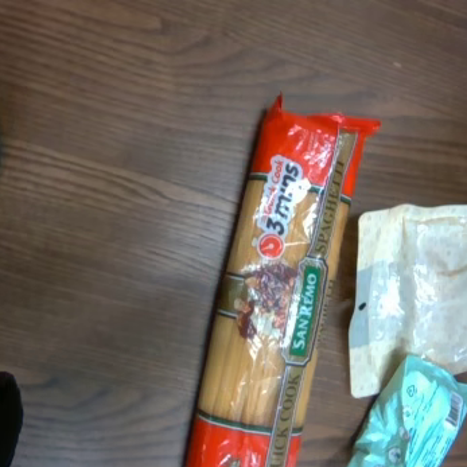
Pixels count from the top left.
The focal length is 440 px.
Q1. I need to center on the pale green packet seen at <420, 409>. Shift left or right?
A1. It's right for the pale green packet seen at <420, 409>.

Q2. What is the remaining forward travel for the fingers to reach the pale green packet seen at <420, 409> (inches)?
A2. Something like 7.1 in.

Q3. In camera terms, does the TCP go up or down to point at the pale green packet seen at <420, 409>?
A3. Go down.

